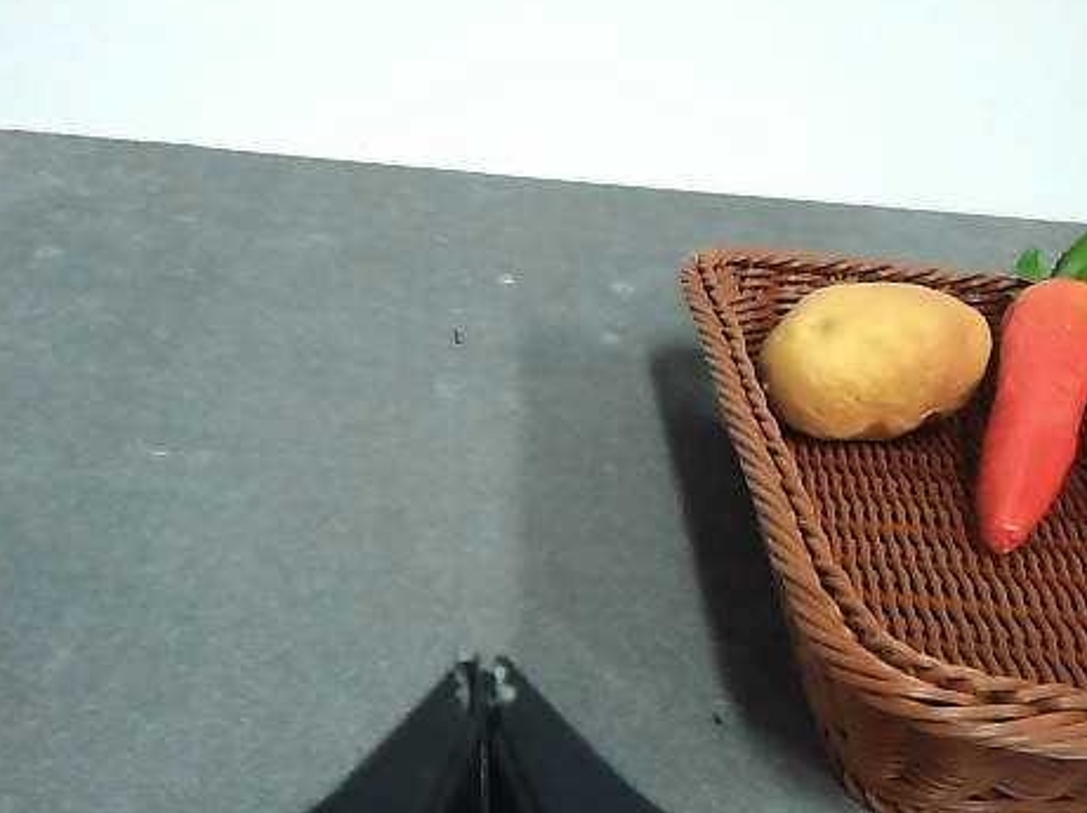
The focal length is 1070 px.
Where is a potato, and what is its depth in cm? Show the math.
Pixel: (868, 359)
Edge pixels: (875, 283), (875, 439)
Size in pixels = 439 - 283 = 156 px
Real size ~ 6.1 cm
Depth = focal length * real size / size in pixels = 1070 * 6.1 / 156 = 41.8 cm
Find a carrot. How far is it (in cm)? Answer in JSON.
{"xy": [1057, 324], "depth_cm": 41.5}
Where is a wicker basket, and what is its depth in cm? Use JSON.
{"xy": [1029, 689], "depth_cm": 23.3}
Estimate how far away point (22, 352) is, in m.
0.45
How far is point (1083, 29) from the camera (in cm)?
70.5
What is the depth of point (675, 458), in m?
0.43
